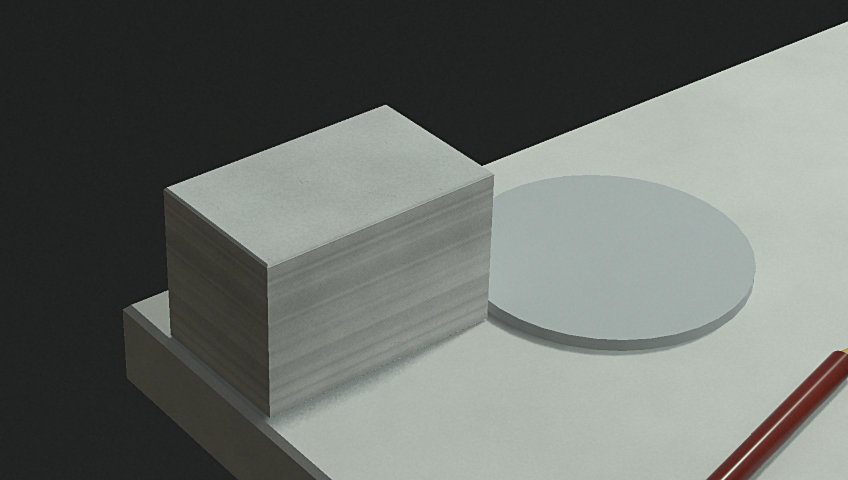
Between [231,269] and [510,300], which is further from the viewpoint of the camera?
[510,300]

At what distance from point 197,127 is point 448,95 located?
11.46 inches

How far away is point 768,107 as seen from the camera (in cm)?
77.1

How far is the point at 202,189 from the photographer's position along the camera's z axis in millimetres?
618

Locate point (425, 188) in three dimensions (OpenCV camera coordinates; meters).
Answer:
(0.000, -0.015, 0.621)

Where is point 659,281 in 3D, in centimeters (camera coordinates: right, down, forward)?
(7.3, 1.3, 67.0)

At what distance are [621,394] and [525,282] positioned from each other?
2.24 inches

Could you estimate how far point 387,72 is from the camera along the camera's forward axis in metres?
2.525

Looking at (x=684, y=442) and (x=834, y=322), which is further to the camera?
(x=834, y=322)

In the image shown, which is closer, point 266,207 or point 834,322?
point 266,207

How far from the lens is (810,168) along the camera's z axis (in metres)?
0.737

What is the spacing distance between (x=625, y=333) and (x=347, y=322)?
8.7 cm

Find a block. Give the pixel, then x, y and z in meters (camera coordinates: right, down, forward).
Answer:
(328,257), at (-0.026, 0.005, 0.600)

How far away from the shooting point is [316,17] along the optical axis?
2636 millimetres

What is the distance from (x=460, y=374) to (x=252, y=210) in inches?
3.14

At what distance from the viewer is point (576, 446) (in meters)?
0.608

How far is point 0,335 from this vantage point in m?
2.074

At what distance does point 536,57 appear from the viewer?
8.414 feet
